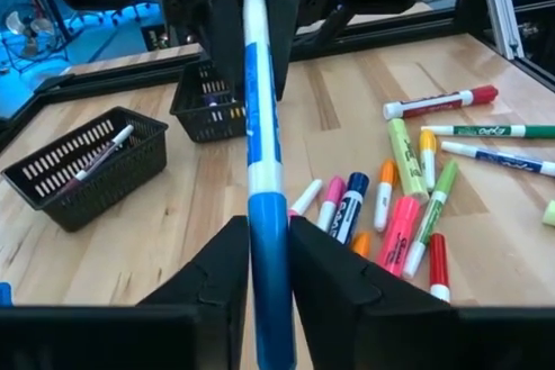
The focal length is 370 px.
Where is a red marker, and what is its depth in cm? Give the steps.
Pixel: (477, 96)
Opposite edges: (384, 112), (497, 92)
Size in pixels = sqrt((497 - 384)^2 + (112 - 92)^2) = 115 px
True size: about 12.2 cm
Depth = focal length * true size / size in pixels = 370 * 12.2 / 115 = 39.3 cm
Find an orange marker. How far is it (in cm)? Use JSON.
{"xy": [387, 177], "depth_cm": 32.8}
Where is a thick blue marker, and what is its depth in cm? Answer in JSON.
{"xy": [342, 228], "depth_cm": 28.4}
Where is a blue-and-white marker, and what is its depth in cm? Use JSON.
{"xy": [268, 219], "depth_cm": 9.9}
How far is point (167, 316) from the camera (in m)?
0.035
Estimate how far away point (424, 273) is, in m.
0.256
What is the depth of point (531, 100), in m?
0.388
